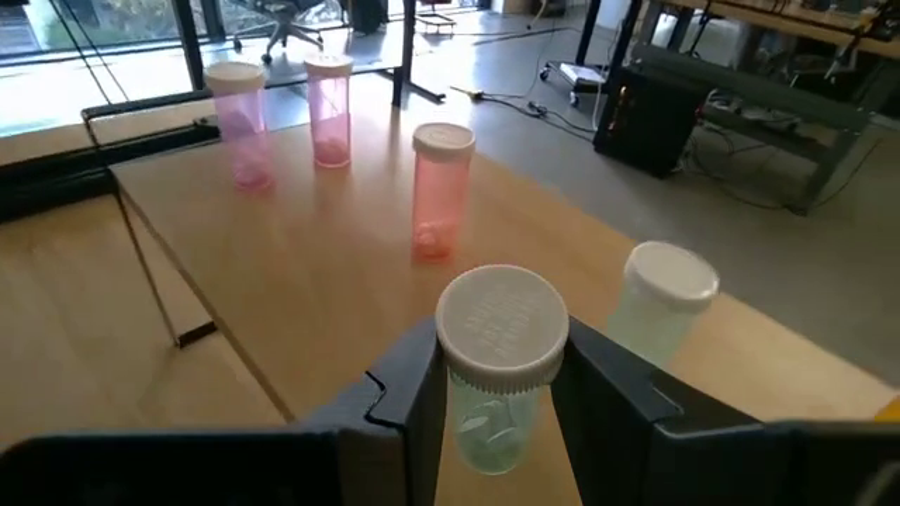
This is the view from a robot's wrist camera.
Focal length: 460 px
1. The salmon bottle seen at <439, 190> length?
0.066 metres
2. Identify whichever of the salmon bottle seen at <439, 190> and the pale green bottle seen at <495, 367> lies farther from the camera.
the salmon bottle
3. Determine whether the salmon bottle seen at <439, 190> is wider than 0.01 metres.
yes
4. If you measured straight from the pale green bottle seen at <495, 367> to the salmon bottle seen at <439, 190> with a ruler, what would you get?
0.128 metres
